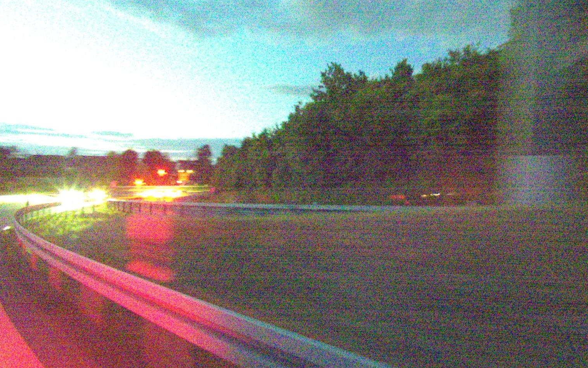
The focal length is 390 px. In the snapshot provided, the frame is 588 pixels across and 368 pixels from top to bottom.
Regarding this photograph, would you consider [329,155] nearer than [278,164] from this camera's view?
Yes

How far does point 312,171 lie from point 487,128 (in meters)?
14.9

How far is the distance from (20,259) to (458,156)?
81.6 feet

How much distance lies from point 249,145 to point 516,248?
75.4m

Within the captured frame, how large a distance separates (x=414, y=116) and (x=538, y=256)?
31563mm

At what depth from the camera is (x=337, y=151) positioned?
3149cm

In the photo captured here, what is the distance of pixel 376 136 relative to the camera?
29.8m

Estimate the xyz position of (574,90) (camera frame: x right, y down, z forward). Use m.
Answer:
(21.68, -6.99, 29.42)

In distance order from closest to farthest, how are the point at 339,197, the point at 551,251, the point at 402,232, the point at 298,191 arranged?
the point at 551,251
the point at 402,232
the point at 339,197
the point at 298,191

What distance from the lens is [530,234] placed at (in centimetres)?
430

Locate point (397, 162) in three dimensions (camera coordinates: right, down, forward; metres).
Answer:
(7.85, -1.60, 29.03)

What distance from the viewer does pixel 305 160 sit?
118 feet

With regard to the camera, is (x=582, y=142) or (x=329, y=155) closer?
(x=582, y=142)

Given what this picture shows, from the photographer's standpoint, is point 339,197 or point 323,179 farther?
point 323,179

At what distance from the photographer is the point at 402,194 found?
2650 cm

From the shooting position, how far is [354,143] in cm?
3295

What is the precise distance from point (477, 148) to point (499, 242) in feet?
85.7

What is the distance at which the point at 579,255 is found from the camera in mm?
3752

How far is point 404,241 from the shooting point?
504 centimetres

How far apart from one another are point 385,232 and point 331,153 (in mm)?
28342

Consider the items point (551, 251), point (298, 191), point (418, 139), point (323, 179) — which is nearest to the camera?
point (551, 251)

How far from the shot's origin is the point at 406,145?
29947mm

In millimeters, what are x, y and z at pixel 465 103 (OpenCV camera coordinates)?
(12403, -5632, 27694)
